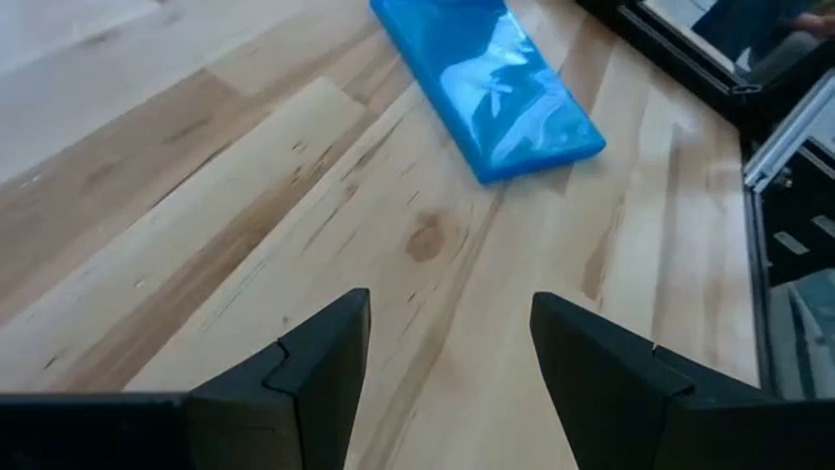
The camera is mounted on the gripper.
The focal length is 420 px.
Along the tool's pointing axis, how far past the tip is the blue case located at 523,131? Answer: Approximately 216 millimetres.
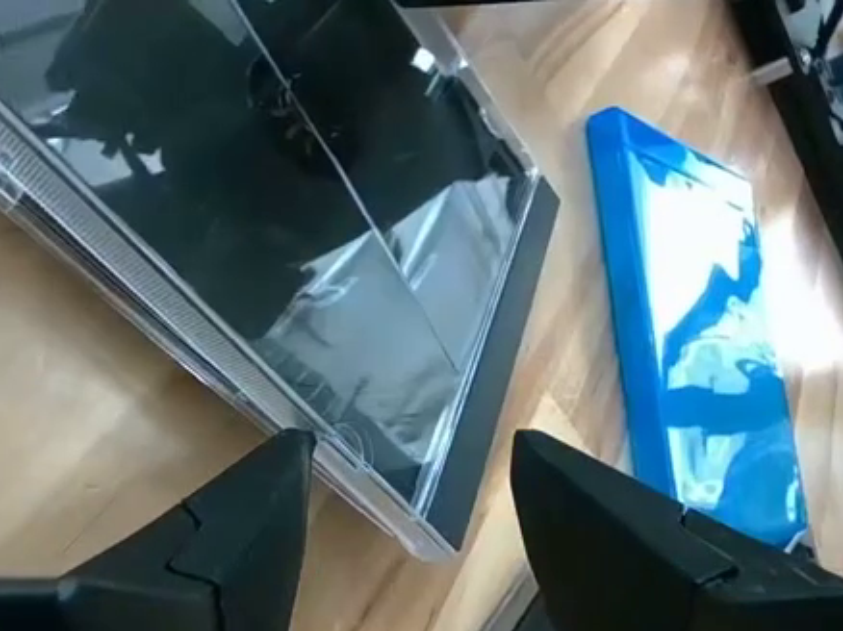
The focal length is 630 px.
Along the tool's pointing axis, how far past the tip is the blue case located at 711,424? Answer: Approximately 129 millimetres.
